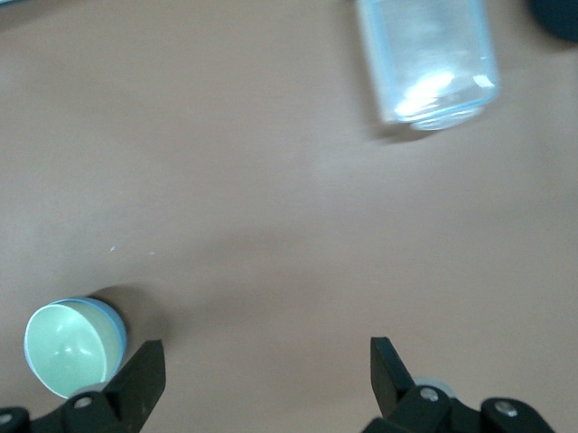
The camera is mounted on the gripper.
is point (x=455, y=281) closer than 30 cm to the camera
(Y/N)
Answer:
N.
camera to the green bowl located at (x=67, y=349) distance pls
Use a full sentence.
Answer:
The green bowl located at (x=67, y=349) lies at roughly 48.5 cm from the camera.
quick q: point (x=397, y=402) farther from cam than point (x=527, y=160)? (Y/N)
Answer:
N.
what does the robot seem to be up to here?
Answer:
maybe picking up or stacking cups
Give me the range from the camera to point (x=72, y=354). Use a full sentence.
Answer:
From the viewpoint of this photo, point (x=72, y=354) is 48.7 cm away.
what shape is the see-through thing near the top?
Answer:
roughly rectangular with rounded corners
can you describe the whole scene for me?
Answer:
a black two-fingered gripper reaches in from the bottom over a plain greyish-beige surface. near its left finger there's a mint green cup or bowl with a blue rim showing around it, and a clear container sits near the top right. a bit of something dark blue is cut off in the top right corner.
